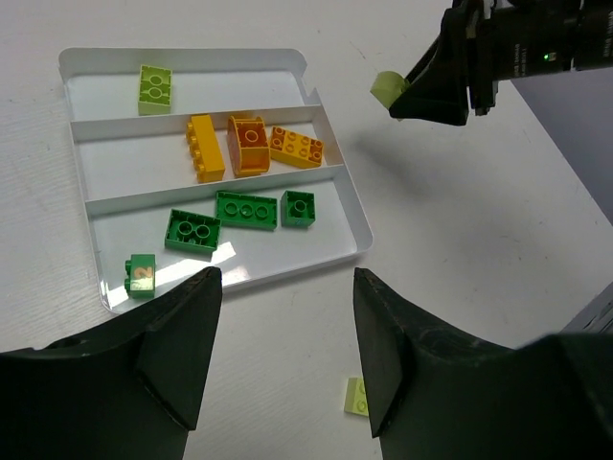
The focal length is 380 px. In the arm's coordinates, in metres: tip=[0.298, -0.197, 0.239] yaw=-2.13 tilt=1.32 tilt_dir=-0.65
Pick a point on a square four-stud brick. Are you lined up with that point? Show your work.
Square four-stud brick: pixel (298, 209)
Spot straight below the gripper: (208, 346)
Error right in the image ≈ 0.078 m
Error up in the image ≈ 0.145 m
Image right, in the arm's axes = (cos(yaw), sin(yaw)) = (cos(-2.13), sin(-2.13)) = (-0.531, -0.848)
Image up, in the arm's axes = (-sin(yaw), cos(yaw)) = (0.848, -0.531)
Move = error right × image right + error up × image up = 0.078 × (-0.531, -0.848) + 0.145 × (0.848, -0.531) = (0.082, -0.143) m
Target = tip + move = (0.298, -0.197) + (0.082, -0.143) = (0.380, -0.340) m
Length of the move = √(0.082² + (-0.143)²) = 0.165 m
Lined up (within 0.02 m)? 0.165 ≥ 0.02, so no
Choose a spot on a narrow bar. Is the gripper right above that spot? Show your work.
Narrow bar: pixel (203, 146)
Spot straight below the gripper: (208, 346)
Error right in the image ≈ -0.030 m
Error up in the image ≈ 0.185 m
Image right, in the arm's axes = (cos(yaw), sin(yaw)) = (cos(-2.13), sin(-2.13)) = (-0.531, -0.848)
Image up, in the arm's axes = (-sin(yaw), cos(yaw)) = (0.848, -0.531)
Move = error right × image right + error up × image up = -0.030 × (-0.531, -0.848) + 0.185 × (0.848, -0.531) = (0.173, -0.073) m
Target = tip + move = (0.298, -0.197) + (0.173, -0.073) = (0.471, -0.270) m
Length of the move = √(0.173² + (-0.073)²) = 0.188 m
Lined up (within 0.02 m)? 0.188 ≥ 0.02, so no
